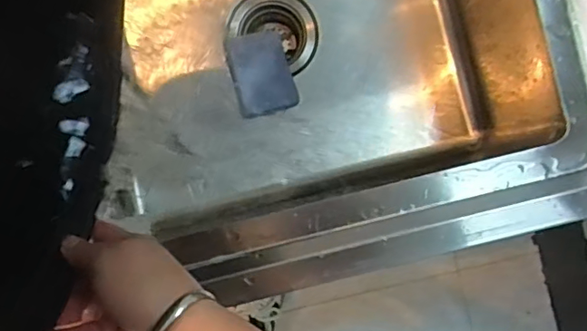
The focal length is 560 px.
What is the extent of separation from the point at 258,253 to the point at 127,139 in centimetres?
14.6

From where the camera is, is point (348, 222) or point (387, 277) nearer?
point (348, 222)

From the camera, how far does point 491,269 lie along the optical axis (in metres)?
1.251

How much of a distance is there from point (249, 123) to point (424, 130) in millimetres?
221

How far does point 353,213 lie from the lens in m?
0.487

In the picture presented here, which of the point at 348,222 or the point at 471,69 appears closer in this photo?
the point at 348,222

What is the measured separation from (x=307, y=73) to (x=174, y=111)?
17.5 centimetres

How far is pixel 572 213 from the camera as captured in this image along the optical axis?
472 mm

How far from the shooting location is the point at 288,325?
48.97 inches

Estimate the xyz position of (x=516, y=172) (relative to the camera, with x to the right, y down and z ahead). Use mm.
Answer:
(192, 6, 487)

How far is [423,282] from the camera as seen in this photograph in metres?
1.247

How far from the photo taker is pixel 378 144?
2.328 feet

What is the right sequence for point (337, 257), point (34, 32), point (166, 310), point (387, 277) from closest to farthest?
1. point (166, 310)
2. point (34, 32)
3. point (337, 257)
4. point (387, 277)

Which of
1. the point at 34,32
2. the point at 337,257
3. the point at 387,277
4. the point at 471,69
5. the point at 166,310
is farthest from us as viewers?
the point at 387,277

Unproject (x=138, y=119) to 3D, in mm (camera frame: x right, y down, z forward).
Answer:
(-132, -39, 479)

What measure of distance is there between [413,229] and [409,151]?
0.802ft

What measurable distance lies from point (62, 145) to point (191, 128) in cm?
28.0

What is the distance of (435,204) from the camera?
1.586 feet

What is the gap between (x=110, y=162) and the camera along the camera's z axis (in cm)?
45.2

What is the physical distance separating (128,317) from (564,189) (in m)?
0.366

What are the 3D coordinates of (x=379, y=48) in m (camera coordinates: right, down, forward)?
(0.109, -0.148, 0.713)

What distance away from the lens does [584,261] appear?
1312 mm
